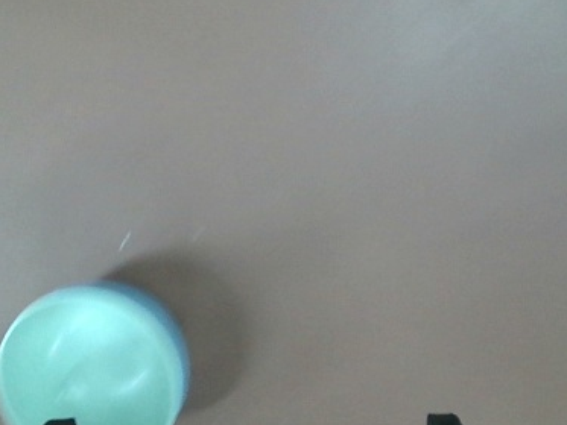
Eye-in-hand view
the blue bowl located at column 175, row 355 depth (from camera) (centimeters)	42.0
